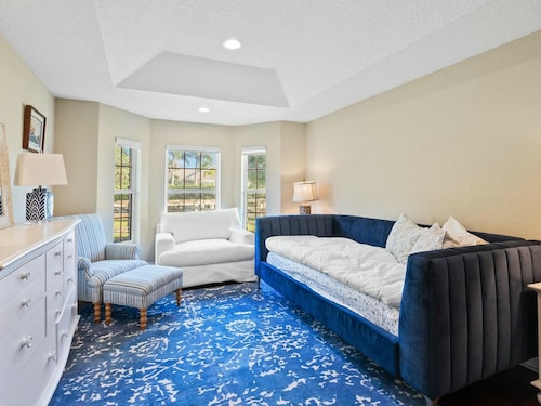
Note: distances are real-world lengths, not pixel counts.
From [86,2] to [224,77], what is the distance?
5.79 feet

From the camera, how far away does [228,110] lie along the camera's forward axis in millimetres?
4014

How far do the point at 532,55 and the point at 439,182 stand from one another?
1110 millimetres

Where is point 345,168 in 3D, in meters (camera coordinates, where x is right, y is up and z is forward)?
(1.02, 0.48, 4.02)

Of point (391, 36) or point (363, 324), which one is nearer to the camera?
point (363, 324)

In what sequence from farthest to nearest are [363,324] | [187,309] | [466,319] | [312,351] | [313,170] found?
[313,170] → [187,309] → [312,351] → [363,324] → [466,319]

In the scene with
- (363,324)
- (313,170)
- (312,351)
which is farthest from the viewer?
(313,170)

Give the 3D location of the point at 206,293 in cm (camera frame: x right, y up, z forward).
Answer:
(-80, -110, 338)

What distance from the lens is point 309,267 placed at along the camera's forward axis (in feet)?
8.64

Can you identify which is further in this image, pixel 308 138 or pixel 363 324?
pixel 308 138

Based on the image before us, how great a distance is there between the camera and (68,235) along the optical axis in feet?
6.60

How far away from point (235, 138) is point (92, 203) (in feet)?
8.33

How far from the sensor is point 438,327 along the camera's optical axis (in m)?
1.49

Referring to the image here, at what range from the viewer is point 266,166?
4853 millimetres

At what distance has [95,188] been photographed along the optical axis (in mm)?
3486

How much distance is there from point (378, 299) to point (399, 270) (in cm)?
39

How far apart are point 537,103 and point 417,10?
110 cm

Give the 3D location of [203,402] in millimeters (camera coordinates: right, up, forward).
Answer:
(-399, -1173, 1642)

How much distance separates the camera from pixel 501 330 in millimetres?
1714

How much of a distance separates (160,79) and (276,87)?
4.68 ft

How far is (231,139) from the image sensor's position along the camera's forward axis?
499 centimetres

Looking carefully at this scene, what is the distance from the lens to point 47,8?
169 centimetres

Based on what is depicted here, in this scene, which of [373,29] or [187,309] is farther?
[187,309]
